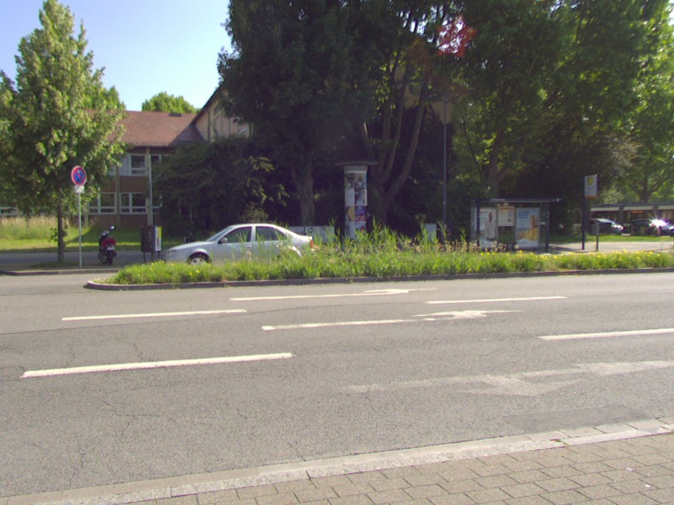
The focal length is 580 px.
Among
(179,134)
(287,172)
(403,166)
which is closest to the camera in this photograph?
(287,172)

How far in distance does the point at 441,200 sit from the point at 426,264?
18742 millimetres

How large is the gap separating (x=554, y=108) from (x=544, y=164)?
449cm

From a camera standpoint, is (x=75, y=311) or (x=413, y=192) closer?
(x=75, y=311)

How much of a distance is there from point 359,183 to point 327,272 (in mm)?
17304

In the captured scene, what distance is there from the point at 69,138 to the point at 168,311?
37.6ft

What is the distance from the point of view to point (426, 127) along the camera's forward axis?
133ft

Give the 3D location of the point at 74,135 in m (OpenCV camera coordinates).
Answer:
(-8.79, -3.81, 18.72)

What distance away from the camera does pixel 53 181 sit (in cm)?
1807

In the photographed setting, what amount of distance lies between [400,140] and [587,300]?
1158 inches

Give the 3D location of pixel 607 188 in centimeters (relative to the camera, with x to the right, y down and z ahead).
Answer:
(1725, -404, 3862)

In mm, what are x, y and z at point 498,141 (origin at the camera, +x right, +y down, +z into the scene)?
(9511, -6420, 35255)

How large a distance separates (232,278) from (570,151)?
103ft

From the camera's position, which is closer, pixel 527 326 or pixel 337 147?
pixel 527 326

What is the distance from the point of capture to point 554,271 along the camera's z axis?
1545 centimetres

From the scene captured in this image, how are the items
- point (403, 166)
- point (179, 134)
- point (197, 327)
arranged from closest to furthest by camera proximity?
1. point (197, 327)
2. point (403, 166)
3. point (179, 134)

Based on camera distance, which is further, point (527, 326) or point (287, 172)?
point (287, 172)

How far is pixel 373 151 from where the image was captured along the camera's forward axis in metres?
38.5

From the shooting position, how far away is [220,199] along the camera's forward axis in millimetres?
33691

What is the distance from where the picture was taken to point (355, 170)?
30.4 m

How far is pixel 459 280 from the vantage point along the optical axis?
14144 millimetres

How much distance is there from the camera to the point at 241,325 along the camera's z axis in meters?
8.28

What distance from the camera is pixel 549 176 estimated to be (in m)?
37.8
